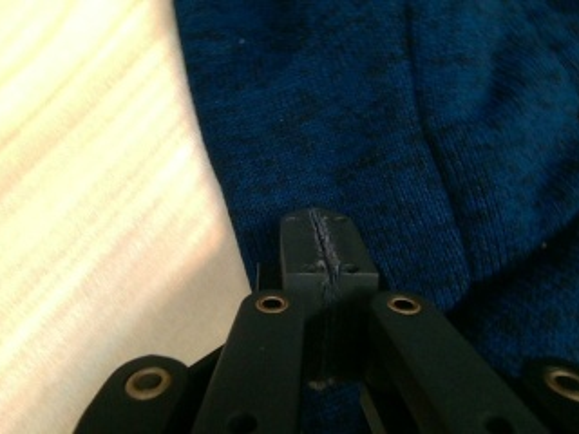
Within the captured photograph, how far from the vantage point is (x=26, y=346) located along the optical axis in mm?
102

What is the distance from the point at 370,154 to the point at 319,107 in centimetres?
2.0

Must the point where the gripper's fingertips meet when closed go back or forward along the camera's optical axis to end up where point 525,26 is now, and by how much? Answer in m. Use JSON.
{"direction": "forward", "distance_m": 0.023}

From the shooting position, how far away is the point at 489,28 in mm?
131

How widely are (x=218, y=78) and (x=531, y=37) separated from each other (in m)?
0.108

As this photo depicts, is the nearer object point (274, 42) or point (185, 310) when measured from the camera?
point (185, 310)

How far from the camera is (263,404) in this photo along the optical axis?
0.050m

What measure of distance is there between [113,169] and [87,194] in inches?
0.40

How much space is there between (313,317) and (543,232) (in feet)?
0.237

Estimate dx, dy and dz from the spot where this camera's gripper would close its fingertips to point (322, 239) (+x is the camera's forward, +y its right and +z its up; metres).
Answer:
(-0.024, 0.000, 0.001)

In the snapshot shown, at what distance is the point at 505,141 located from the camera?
0.111 m

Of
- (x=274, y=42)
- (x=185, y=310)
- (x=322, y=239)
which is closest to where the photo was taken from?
(x=322, y=239)

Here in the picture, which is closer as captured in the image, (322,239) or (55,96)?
(322,239)

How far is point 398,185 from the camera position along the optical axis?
10.4 cm

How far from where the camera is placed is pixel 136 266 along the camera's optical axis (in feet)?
0.358

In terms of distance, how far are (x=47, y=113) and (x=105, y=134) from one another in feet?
0.061

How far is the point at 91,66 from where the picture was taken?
0.390ft

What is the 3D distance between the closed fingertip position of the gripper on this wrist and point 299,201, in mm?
16

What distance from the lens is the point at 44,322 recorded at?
10.3 cm

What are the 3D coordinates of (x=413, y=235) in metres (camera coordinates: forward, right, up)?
(0.100, 0.031, -0.005)

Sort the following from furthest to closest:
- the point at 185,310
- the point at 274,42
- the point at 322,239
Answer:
1. the point at 274,42
2. the point at 185,310
3. the point at 322,239

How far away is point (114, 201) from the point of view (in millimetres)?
112

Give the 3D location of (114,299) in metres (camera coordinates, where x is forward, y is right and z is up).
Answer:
(0.107, -0.048, -0.023)

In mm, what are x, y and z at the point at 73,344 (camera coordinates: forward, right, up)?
(103, -58, -34)

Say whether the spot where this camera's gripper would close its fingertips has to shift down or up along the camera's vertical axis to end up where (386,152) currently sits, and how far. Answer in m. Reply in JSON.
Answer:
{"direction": "up", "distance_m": 0.024}

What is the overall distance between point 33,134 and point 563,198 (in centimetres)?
15.4
